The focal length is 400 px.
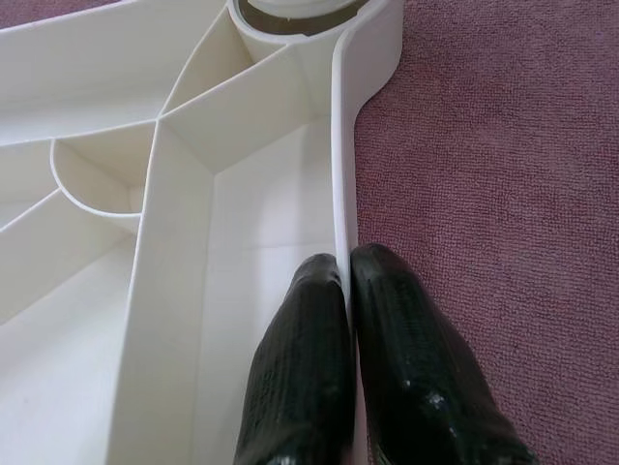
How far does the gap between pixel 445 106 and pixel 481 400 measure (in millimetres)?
89

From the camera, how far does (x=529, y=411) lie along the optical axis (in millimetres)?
81

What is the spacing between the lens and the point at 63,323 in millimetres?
135

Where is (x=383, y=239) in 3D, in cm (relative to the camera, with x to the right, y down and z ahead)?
(1.8, 0.2, 10.2)

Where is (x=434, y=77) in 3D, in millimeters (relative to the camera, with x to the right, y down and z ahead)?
(37, -47, 121)

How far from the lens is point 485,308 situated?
91 mm

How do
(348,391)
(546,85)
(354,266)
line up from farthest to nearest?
(546,85) > (354,266) > (348,391)

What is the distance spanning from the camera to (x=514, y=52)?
0.389ft

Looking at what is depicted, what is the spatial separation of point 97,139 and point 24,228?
3.4 centimetres

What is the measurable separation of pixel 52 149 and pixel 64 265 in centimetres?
4.0

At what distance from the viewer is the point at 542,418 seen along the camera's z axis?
3.19 inches

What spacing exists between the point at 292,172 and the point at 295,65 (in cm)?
3.4

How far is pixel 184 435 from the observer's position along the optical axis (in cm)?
10.0

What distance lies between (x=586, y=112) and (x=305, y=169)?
8.2cm

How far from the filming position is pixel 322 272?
0.247ft

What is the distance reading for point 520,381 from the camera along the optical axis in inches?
3.31

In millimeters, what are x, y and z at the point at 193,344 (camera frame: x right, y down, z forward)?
(-34, 32, 112)

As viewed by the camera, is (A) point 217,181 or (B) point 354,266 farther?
(A) point 217,181

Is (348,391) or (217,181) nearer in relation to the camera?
(348,391)

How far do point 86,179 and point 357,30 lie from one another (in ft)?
0.312

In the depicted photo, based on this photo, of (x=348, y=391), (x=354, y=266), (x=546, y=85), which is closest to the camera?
(x=348, y=391)

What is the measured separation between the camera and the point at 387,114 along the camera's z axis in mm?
118
